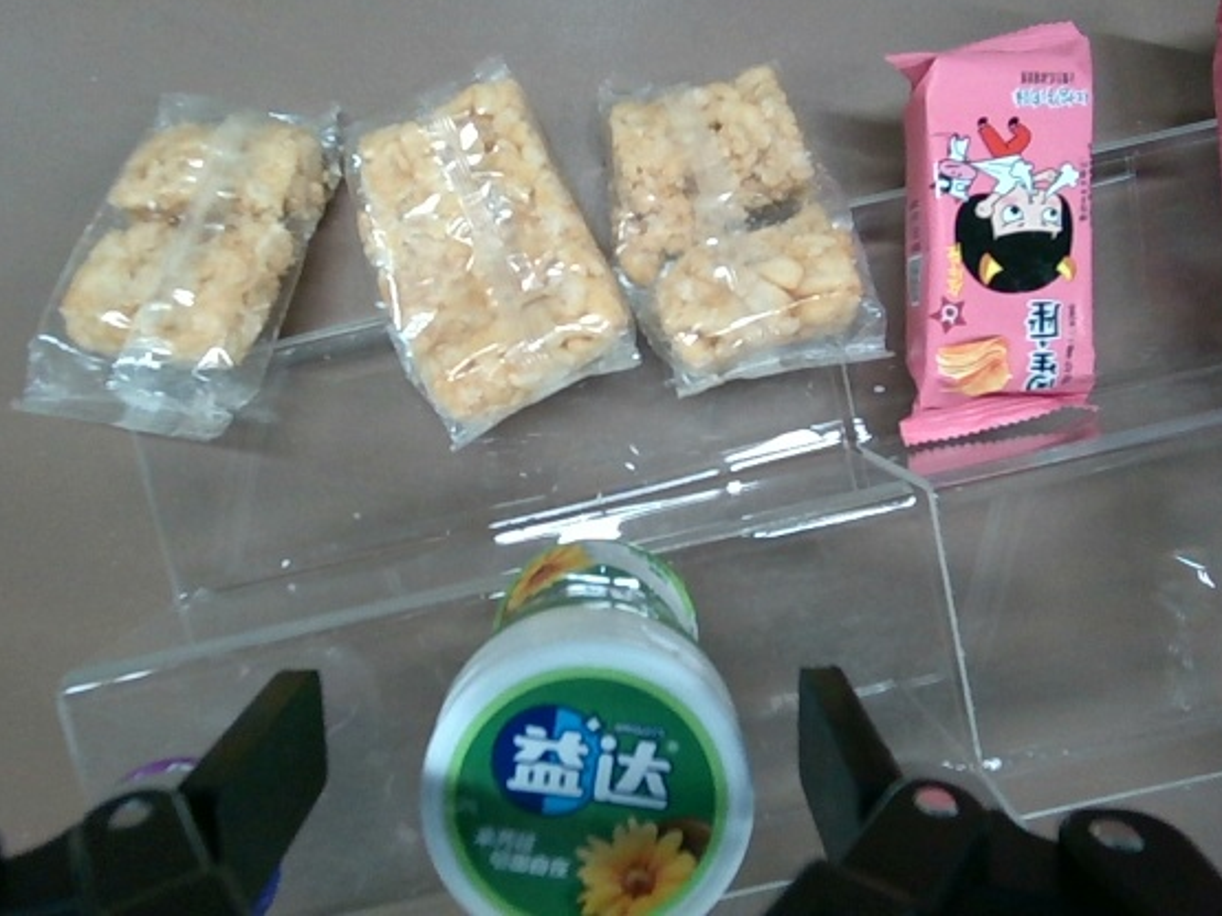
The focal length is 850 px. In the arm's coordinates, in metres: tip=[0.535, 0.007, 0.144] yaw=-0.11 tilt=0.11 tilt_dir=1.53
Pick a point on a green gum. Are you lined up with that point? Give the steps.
Green gum: pixel (586, 767)
Where the gripper would land: (568, 680)
Error right in the image: about 0.005 m
Error up in the image: about -0.007 m
Image right, in the arm's axes = (cos(yaw), sin(yaw)) = (cos(-0.11), sin(-0.11)) = (0.994, -0.110)
Image up, in the arm's axes = (-sin(yaw), cos(yaw)) = (0.110, 0.994)
Move = error right * image right + error up * image up = 0.005 * (0.994, -0.110) + (-0.007) * (0.110, 0.994) = (0.004, -0.008) m
Target = tip + move = (0.535, 0.007) + (0.004, -0.008) = (0.539, -0.001) m
Distance to move = sqrt(0.004^2 + (-0.008)^2) = 0.009 m
Lined up (within 0.02 m)? 0.009 < 0.02, so yes
